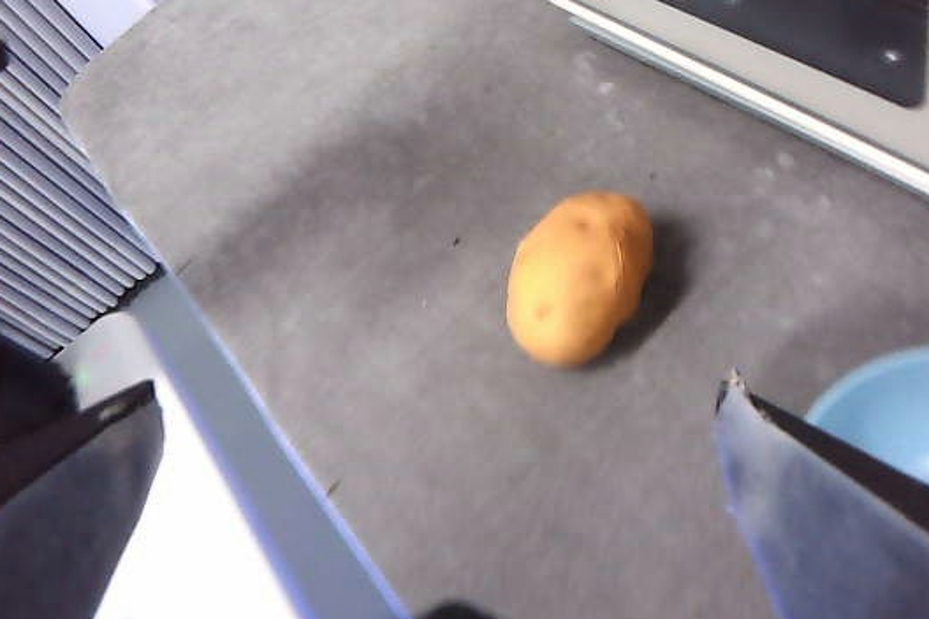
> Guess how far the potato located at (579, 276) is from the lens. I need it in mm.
approximately 379 mm
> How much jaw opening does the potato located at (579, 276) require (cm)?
approximately 6.6 cm
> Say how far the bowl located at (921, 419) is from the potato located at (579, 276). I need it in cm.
approximately 14.9 cm
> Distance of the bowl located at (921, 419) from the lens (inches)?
approximately 12.5 in
